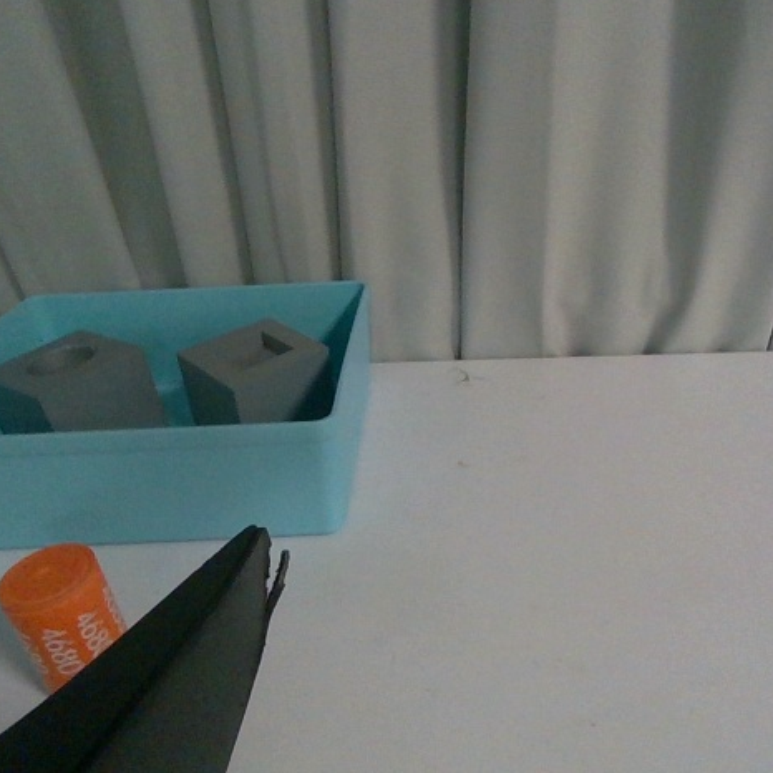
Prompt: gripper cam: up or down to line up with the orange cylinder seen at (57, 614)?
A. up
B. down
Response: B

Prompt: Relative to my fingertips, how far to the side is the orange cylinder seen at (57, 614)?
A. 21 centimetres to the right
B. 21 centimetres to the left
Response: B

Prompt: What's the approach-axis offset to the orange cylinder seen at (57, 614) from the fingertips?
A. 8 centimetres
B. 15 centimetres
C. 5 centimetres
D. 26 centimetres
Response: B

